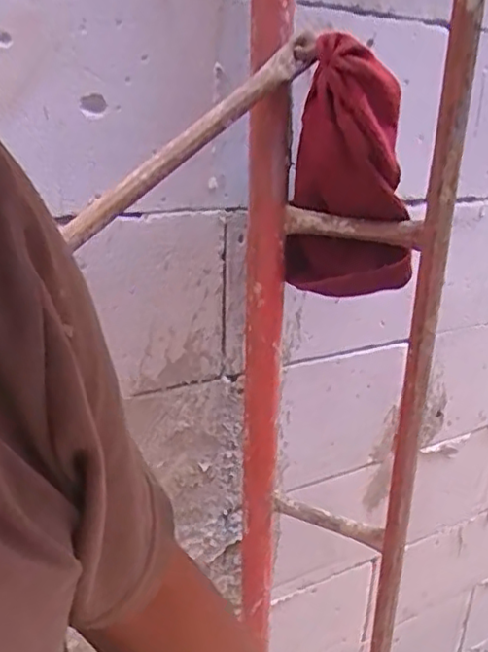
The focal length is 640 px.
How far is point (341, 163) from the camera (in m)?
0.58
